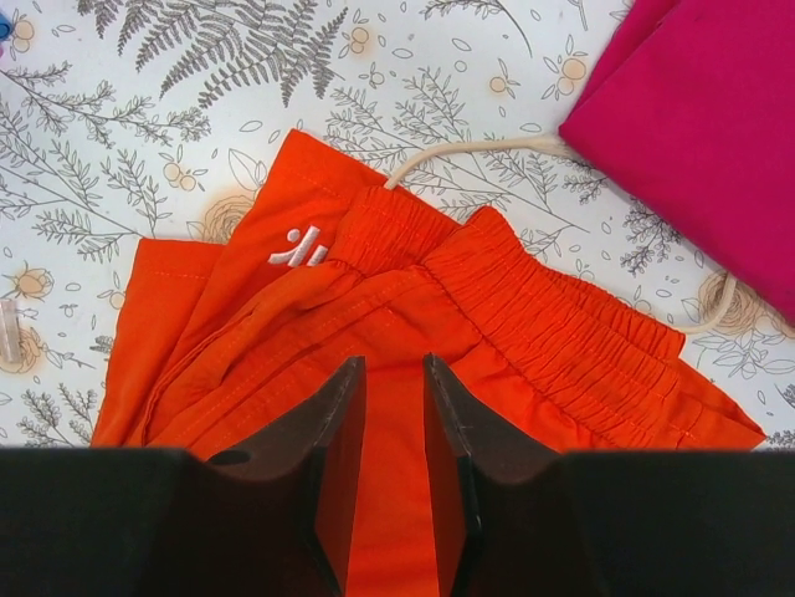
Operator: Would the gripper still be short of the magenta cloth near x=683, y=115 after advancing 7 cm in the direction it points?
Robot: yep
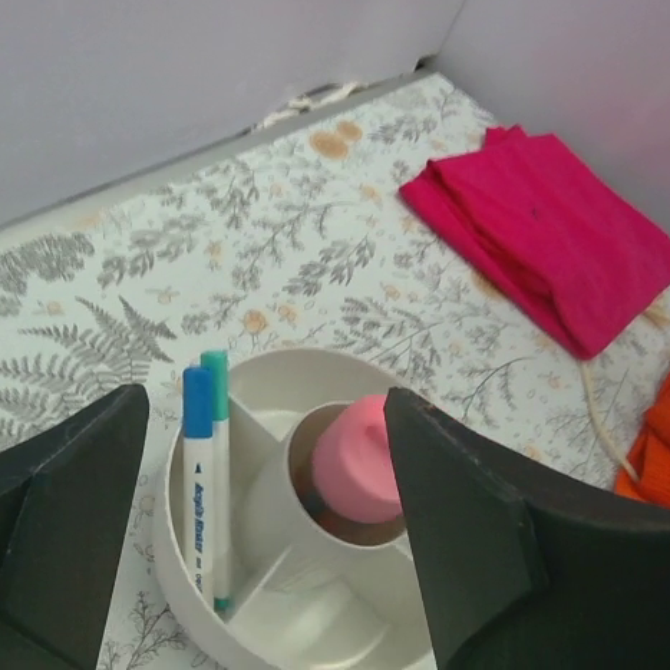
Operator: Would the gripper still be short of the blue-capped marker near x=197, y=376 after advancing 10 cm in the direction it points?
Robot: nope
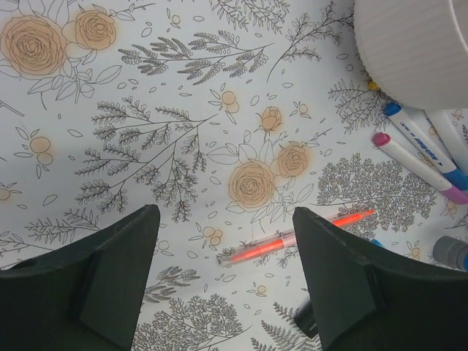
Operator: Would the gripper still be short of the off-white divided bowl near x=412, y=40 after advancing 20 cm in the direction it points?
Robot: nope
